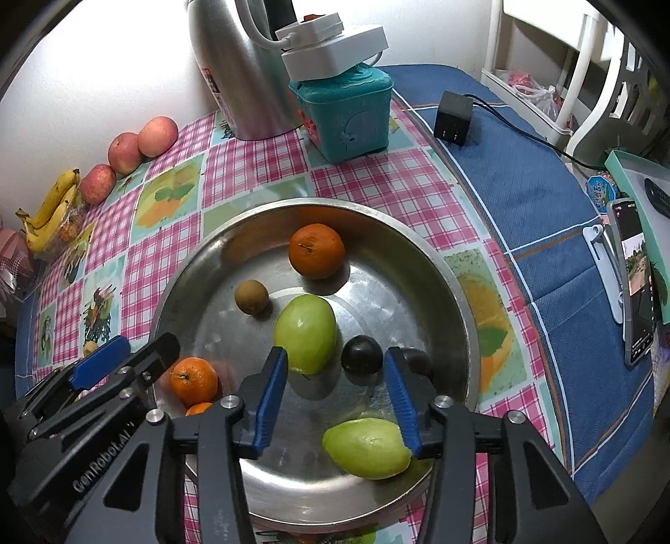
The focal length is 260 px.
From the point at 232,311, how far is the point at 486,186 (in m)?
0.261

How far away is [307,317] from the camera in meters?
0.149

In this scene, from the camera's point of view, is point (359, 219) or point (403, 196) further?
point (403, 196)

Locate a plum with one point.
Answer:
(362, 354)

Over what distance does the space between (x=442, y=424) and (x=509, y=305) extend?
5.81 inches

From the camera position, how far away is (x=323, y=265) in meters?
0.170

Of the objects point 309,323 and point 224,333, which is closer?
point 309,323

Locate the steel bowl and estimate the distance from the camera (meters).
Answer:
[457, 293], 0.144 meters

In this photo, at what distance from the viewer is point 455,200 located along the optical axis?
0.205 metres

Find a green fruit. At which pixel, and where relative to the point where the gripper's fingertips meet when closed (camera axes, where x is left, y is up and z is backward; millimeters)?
(367,448), offset (-17, -51, 10)

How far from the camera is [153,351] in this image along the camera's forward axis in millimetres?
116

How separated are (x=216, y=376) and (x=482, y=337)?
197 mm

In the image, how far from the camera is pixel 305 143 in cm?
25.7

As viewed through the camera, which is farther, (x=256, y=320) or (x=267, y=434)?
(x=256, y=320)

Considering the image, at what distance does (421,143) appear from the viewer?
0.236 meters

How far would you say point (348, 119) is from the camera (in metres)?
0.186

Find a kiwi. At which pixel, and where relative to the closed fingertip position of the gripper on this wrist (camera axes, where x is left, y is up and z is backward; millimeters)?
[251, 296], offset (60, 30, -48)

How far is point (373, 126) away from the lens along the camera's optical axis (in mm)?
202

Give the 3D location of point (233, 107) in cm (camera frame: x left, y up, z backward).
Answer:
(11.7, 21.1, -22.8)

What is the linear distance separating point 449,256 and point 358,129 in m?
0.138

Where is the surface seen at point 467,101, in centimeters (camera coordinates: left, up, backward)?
(-15.4, 21.6, -20.9)
